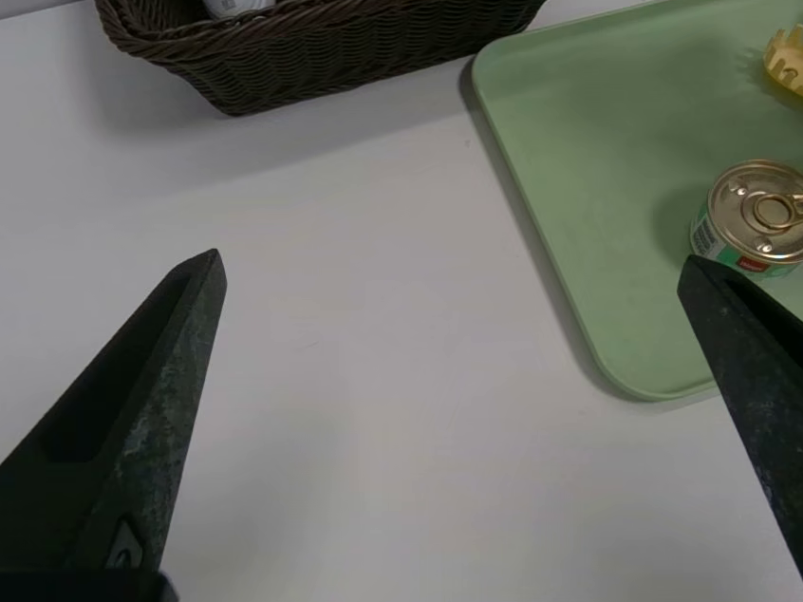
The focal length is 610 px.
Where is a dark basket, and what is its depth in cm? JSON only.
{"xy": [386, 9], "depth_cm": 33.9}
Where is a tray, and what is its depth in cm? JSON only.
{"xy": [631, 101], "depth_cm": 41.3}
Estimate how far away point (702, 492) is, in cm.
30.4
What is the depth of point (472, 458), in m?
0.317
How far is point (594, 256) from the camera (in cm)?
36.3
